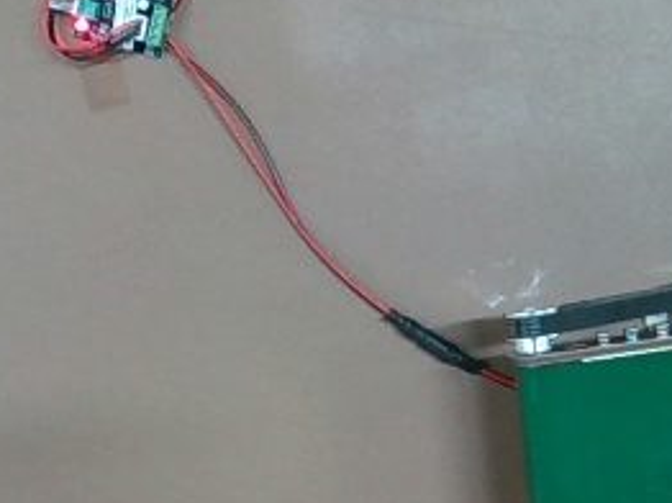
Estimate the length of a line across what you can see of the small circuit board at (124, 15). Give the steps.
Actual size ≈ 5.2 cm
Edges: (74, 4), (169, 26)
Size in the image = √((169 − 74)² + (26 − 4)²) = 98 px
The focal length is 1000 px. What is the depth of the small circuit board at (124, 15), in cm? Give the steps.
Distance = focal length × actual size ÷ size in the image = 1000 × 5.2 ÷ 98 = 53.1 cm
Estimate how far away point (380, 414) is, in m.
0.566
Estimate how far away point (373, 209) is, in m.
0.547
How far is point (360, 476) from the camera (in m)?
0.573
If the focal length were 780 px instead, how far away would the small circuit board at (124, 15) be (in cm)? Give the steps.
Distance = focal length × actual size ÷ size in the image = 780 × 5.2 ÷ 98 = 41.4 cm
